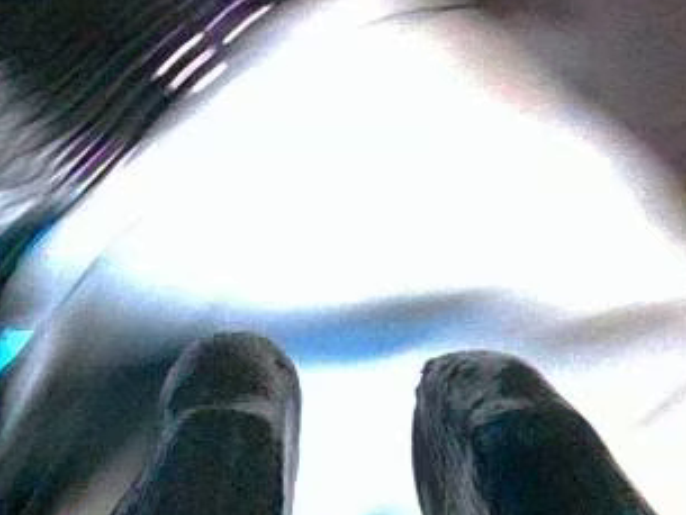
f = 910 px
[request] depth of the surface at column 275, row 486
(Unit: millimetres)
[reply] ~72 mm
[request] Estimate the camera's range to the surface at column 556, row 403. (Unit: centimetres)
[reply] ~8.2 cm
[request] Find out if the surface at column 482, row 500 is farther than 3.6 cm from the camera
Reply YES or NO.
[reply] YES
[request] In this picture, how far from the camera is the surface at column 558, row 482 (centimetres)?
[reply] ~7.1 cm
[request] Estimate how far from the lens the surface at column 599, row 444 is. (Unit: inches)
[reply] ~3.1 in
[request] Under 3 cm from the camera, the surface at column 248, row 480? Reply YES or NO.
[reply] NO
